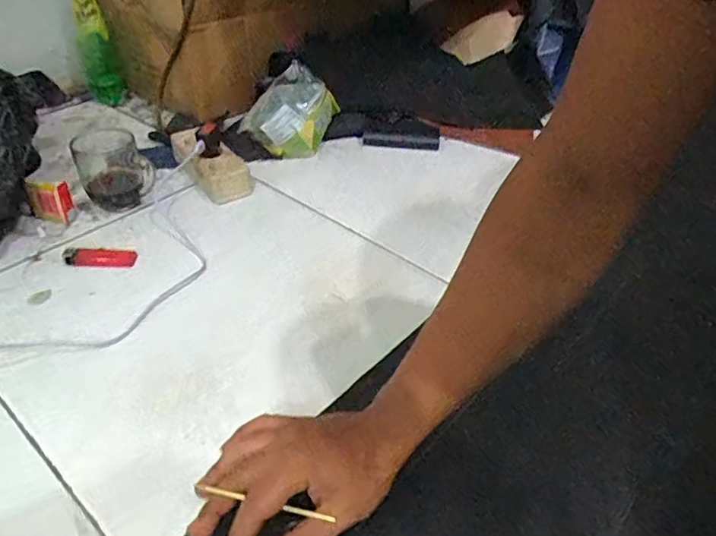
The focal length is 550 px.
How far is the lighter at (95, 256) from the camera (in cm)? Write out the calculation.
Edge pixels: (62, 256), (137, 258)
Physical size: about 8.5 cm
Size in pixels = sqrt((137 - 62)^2 + (258 - 256)^2) = 75 px
Distance from the camera = focal length * physical size / size in pixels = 550 * 8.5 / 75 = 62.3 cm
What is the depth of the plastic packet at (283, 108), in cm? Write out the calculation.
Edge pixels: (323, 81), (267, 150)
Physical size: about 13.1 cm
Size in pixels = sqrt((323 - 267)^2 + (150 - 81)^2) = 89 px
Distance from the camera = focal length * physical size / size in pixels = 550 * 13.1 / 89 = 81.0 cm
